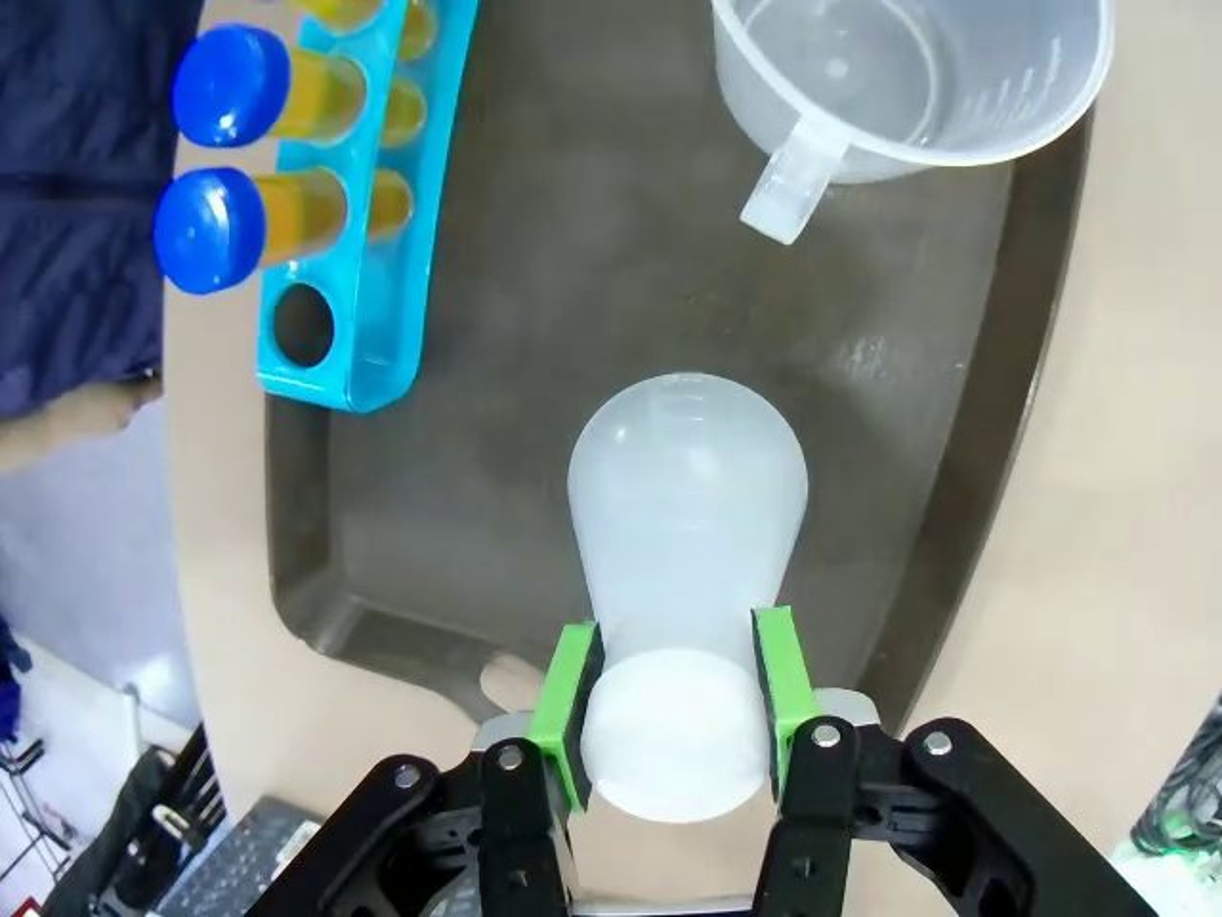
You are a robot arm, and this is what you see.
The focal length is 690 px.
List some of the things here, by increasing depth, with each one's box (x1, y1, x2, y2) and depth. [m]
- clear plastic measuring cup: [712, 0, 1113, 245]; 0.214 m
- blue test tube rack: [258, 0, 477, 413]; 0.225 m
- gray metal tray: [267, 0, 1088, 724]; 0.246 m

